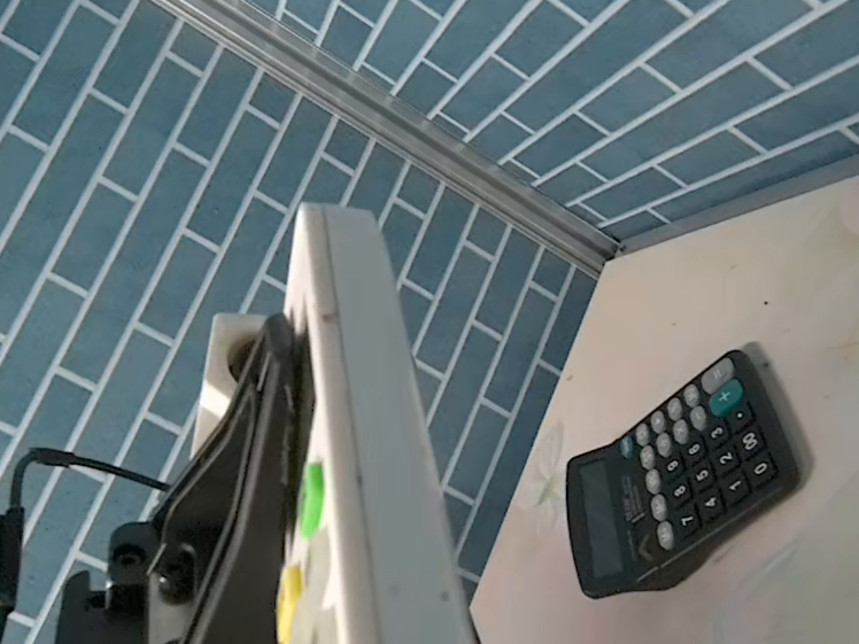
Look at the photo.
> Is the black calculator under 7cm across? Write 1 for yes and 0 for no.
0
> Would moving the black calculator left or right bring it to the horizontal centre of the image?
left
